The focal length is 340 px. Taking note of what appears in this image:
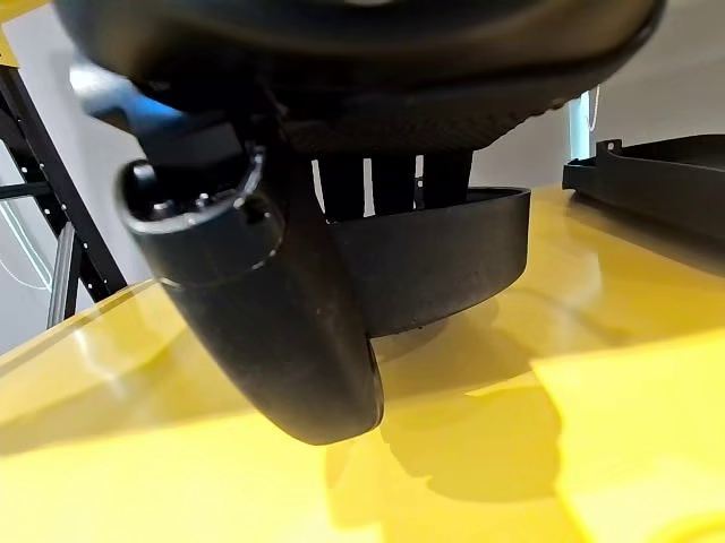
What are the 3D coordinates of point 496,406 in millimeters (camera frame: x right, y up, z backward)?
(46, -43, -116)

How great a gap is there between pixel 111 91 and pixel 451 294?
0.243 feet

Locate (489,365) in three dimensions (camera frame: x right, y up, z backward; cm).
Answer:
(5.1, -3.4, -13.4)

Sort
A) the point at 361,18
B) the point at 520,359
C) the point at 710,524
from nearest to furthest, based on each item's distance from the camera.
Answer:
the point at 361,18
the point at 710,524
the point at 520,359

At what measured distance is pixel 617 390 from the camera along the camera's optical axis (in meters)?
0.110

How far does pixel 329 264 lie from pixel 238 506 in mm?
89

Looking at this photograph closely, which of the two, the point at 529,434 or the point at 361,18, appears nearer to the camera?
the point at 361,18

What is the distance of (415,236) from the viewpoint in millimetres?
79

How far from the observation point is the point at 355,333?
0.220 feet

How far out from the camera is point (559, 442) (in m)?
0.098

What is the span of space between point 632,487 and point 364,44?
111mm

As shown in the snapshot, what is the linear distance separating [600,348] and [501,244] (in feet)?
0.252

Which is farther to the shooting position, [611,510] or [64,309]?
[64,309]

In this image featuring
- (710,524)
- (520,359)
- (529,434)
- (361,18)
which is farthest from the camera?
(520,359)

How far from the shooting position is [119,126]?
5.4 cm

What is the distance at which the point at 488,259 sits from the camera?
8.6 centimetres

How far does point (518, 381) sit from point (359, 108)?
111mm

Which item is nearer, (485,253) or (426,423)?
(485,253)

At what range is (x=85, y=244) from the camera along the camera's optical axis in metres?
0.521

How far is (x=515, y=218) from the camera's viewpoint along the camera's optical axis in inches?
3.65

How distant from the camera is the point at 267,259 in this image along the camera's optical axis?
0.050 m

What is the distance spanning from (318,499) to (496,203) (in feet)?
0.319

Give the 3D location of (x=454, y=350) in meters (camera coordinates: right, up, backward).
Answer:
(0.040, -0.031, -0.148)
